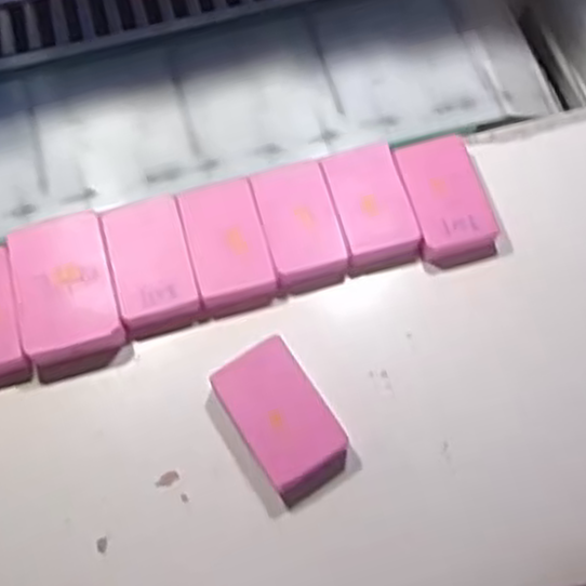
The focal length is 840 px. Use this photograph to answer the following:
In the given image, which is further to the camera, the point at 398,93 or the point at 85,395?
the point at 398,93

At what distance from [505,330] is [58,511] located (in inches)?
10.18

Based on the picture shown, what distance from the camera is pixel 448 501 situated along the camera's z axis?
450mm

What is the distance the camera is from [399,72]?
526 millimetres

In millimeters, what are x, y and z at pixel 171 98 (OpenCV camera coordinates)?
(-78, -124, 527)

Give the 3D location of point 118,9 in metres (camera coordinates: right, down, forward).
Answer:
(-0.120, -0.196, 0.560)

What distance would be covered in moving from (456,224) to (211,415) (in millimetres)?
174

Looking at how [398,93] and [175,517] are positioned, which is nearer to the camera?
[175,517]

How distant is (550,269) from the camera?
0.494m

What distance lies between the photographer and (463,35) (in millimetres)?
537

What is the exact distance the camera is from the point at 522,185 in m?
0.507

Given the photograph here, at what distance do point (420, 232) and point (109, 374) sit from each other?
19.2 cm

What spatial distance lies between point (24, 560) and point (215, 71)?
304mm

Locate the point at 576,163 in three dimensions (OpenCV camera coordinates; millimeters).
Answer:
(175, -80, 514)

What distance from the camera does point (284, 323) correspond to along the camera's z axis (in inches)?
18.97

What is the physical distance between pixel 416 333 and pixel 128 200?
0.609ft

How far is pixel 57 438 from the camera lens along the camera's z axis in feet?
1.514

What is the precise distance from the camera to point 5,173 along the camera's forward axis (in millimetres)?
507

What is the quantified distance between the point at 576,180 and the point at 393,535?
9.33 inches

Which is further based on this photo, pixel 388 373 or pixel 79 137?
pixel 79 137

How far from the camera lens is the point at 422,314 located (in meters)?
0.482
